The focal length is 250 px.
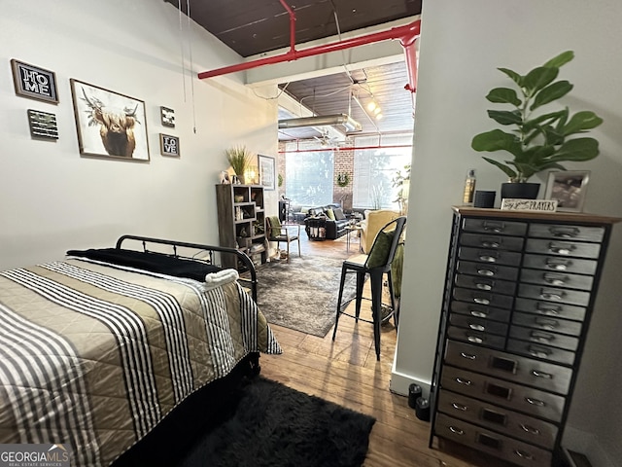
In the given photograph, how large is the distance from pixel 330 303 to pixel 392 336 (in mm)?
831

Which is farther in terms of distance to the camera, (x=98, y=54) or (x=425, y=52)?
(x=98, y=54)

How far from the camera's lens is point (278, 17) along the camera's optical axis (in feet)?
9.10

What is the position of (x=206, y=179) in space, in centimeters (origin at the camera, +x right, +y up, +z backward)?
(-138, 71, -333)

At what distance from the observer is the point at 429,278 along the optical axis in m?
1.49

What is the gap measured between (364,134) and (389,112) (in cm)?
230

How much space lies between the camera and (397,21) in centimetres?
277

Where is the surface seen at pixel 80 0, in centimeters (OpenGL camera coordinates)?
(-184, 186, -201)

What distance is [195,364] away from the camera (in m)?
1.22

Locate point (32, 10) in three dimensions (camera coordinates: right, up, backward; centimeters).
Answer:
(-199, 159, -180)

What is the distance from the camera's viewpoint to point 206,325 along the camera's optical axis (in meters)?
1.28

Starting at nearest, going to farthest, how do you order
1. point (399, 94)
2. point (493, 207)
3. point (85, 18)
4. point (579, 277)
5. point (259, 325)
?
point (579, 277) → point (493, 207) → point (259, 325) → point (85, 18) → point (399, 94)

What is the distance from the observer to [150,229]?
2689mm

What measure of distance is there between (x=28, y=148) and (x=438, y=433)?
10.5ft

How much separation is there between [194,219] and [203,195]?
347 mm

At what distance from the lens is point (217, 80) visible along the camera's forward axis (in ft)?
10.9

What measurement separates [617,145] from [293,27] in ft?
8.82

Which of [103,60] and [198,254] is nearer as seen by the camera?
[103,60]

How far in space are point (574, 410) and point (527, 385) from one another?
49 centimetres

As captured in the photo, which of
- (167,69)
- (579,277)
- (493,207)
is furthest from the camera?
(167,69)

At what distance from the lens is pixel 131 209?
2.49m

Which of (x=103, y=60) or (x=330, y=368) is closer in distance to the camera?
(x=330, y=368)

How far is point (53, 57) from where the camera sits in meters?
1.91
